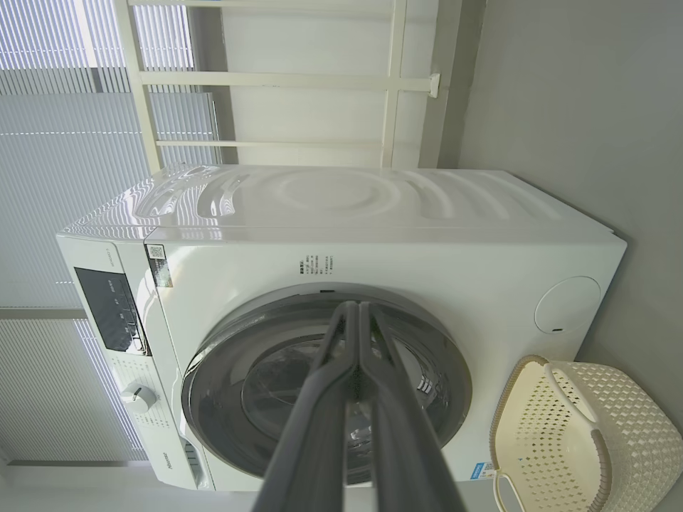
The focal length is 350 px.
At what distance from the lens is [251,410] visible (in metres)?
0.596

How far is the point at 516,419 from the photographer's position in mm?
603

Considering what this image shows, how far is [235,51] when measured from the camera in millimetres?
1040

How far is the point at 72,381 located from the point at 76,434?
42.4cm

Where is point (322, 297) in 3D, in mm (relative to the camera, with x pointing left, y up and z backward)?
(24, -54, -450)

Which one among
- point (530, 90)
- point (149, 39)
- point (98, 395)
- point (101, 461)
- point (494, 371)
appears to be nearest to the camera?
point (494, 371)

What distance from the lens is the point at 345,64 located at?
1.064 meters

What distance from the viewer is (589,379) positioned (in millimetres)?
448

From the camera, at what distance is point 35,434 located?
1907mm

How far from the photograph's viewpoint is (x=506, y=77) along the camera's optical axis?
828 mm

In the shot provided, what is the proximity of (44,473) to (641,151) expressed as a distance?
10.000 feet

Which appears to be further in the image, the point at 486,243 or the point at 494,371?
the point at 494,371

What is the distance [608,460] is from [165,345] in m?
0.578

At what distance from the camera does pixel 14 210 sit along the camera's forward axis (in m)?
1.311

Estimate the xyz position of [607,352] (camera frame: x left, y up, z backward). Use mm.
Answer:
(-418, -152, -532)

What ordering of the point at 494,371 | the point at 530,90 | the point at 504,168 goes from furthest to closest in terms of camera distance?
the point at 504,168 > the point at 530,90 > the point at 494,371

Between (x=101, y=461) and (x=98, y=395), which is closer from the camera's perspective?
(x=98, y=395)

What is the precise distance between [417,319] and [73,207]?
1430mm

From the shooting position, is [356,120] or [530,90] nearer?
[530,90]

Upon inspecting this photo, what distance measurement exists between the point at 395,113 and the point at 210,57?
1.920 ft

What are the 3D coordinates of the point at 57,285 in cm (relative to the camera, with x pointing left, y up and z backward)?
(119.8, -12.5, -146.3)

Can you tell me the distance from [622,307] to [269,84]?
3.128ft

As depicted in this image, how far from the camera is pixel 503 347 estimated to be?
1.774 feet
